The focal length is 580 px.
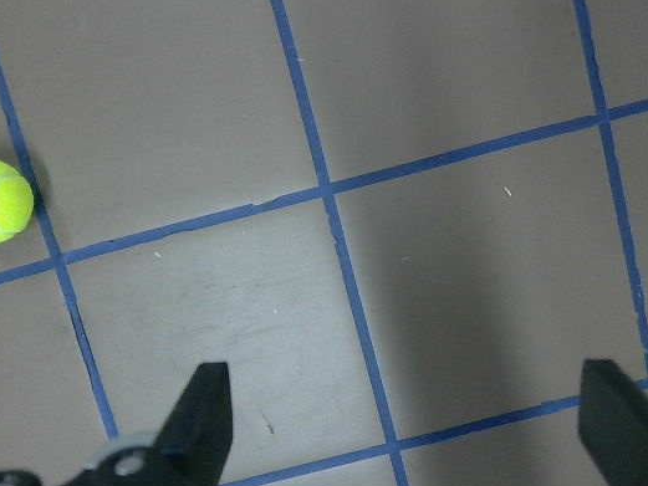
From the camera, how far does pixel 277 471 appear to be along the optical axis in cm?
53.1

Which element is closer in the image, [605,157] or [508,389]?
[605,157]

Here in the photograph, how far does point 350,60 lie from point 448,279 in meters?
0.203

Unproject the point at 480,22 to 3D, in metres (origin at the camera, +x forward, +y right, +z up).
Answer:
(0.468, 0.129, 0.181)

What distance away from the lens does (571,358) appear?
501 millimetres

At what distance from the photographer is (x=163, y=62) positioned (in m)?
0.488

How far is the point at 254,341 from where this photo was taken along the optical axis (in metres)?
0.516

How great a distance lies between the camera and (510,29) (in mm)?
467

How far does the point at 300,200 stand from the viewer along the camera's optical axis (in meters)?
0.497

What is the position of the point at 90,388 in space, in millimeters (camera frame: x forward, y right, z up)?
(530, -206, -129)

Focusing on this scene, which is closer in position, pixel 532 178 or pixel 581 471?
pixel 532 178

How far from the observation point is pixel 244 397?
523 millimetres

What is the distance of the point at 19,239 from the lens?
0.515 meters

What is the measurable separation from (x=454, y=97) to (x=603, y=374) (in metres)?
0.383

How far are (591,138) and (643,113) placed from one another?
0.048 metres

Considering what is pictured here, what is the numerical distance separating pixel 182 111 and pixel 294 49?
107mm

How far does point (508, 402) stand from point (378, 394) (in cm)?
11.5

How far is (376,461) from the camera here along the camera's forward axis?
1.722 feet

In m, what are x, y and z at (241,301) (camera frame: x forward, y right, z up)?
(0.512, -0.071, -0.051)

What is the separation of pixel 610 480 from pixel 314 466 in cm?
43.8

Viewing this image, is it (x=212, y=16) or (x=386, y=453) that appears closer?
(x=212, y=16)
